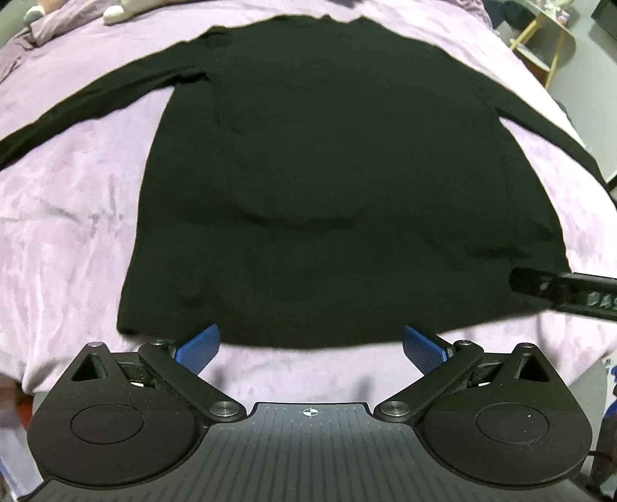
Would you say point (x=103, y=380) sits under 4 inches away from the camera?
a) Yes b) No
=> a)
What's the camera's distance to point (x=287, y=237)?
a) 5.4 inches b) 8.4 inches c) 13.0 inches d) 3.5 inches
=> b)
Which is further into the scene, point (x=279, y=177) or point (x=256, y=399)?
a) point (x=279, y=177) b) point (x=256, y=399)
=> a)
